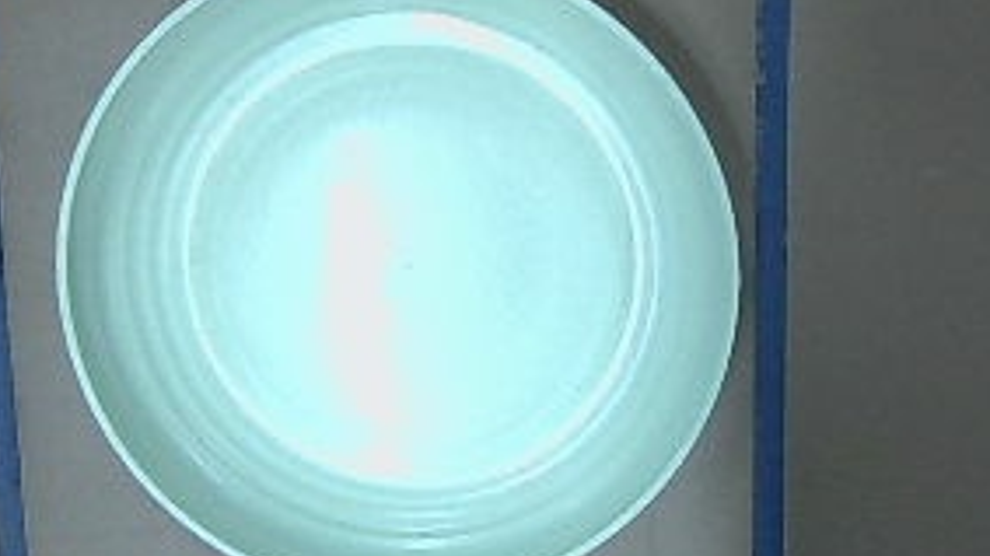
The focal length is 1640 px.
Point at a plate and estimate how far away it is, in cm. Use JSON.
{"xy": [400, 267], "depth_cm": 49.5}
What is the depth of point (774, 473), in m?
0.51
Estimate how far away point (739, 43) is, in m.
0.49
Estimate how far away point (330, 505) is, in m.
0.50
